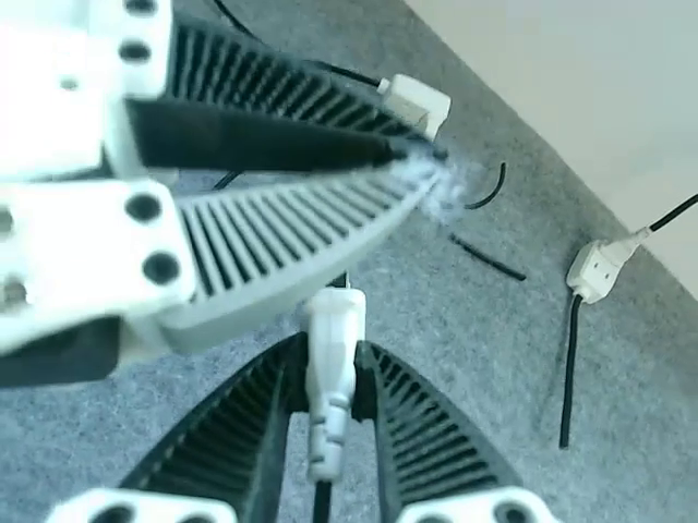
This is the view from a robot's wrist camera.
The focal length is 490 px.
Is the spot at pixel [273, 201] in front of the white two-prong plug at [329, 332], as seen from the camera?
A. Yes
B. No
A. Yes
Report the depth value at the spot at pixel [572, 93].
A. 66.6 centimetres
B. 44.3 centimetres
B. 44.3 centimetres
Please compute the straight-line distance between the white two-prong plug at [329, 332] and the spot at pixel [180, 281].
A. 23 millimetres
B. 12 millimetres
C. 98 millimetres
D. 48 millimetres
D. 48 millimetres
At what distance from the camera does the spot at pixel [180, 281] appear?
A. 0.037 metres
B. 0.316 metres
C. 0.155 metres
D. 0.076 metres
D. 0.076 metres
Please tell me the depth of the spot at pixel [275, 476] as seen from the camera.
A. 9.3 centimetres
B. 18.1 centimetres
A. 9.3 centimetres
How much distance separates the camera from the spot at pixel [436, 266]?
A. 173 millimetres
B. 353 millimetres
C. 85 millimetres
B. 353 millimetres
